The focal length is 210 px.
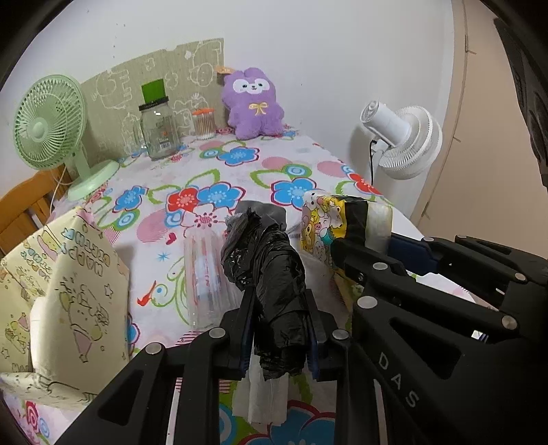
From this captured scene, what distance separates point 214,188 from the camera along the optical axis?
0.300m

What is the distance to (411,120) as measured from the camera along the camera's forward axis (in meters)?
0.505

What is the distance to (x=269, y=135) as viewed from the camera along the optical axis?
0.459 meters

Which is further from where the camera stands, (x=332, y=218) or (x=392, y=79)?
(x=392, y=79)

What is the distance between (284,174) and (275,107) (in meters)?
0.240

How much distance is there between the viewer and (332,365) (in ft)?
0.201

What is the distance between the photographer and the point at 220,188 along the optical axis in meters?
0.298

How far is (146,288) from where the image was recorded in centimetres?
18.1

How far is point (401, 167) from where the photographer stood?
0.540 metres

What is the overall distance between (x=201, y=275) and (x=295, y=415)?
0.135 metres

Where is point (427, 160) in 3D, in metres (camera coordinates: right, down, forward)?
(0.445, -0.234, 0.472)

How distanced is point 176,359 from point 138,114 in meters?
0.622

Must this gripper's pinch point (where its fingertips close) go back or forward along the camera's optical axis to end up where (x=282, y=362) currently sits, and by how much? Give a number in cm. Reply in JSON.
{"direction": "back", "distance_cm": 4.9}

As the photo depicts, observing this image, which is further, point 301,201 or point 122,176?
point 122,176

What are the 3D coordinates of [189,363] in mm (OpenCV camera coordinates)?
(-29, 41, 57)

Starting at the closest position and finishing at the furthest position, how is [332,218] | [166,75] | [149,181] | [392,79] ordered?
1. [332,218]
2. [149,181]
3. [166,75]
4. [392,79]

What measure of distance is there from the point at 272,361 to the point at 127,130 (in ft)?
2.132

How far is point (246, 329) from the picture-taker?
8.0 centimetres

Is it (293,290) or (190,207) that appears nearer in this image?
(293,290)

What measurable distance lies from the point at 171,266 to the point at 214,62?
0.536m

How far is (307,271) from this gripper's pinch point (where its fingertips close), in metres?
0.071

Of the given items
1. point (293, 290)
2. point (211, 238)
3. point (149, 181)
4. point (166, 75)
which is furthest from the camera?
point (166, 75)

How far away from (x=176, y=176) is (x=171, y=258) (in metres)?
0.197

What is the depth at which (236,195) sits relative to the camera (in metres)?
0.283

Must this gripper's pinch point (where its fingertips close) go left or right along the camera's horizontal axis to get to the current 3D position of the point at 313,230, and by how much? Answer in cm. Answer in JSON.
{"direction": "right", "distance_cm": 2.8}

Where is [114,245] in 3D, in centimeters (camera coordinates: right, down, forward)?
(-21.6, 0.9, 22.2)

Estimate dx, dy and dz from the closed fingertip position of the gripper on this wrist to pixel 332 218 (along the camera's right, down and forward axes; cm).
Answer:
(3.7, -4.8, 0.4)
